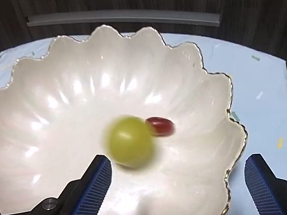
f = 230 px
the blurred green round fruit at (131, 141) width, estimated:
45 millimeters
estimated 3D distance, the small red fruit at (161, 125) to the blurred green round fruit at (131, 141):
50 millimeters
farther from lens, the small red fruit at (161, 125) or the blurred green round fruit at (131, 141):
The small red fruit
